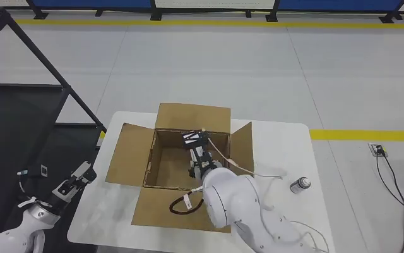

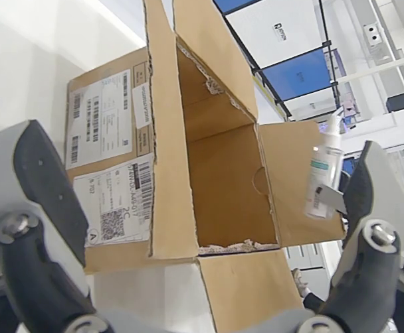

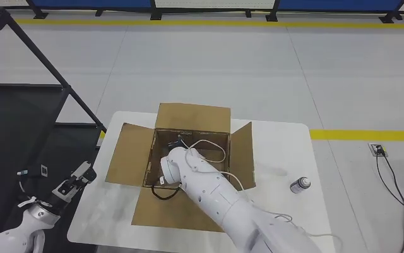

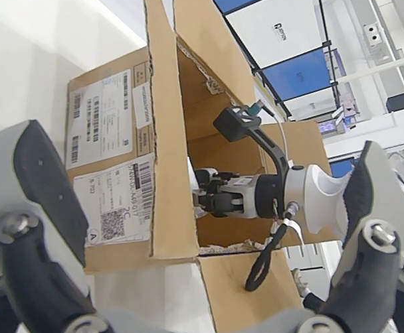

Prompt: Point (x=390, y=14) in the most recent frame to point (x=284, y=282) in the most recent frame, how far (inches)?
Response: My estimate is 284.4 inches.

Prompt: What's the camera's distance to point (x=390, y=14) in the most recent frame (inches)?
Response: It's about 230.4 inches away.

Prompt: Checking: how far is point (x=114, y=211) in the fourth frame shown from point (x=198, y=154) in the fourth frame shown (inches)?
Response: roughly 13.8 inches

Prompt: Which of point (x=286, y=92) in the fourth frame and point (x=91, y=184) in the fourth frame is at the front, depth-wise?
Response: It's point (x=91, y=184) in the fourth frame.

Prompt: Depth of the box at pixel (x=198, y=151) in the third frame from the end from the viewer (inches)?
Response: The box at pixel (x=198, y=151) in the third frame from the end sits about 25.7 inches away.

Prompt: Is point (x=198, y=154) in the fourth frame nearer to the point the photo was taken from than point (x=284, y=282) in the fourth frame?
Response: no

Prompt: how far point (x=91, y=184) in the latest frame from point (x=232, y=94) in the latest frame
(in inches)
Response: Close to 10.4 inches.

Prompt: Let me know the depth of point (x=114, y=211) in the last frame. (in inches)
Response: 12.6 inches or so.

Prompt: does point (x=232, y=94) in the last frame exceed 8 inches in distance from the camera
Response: yes

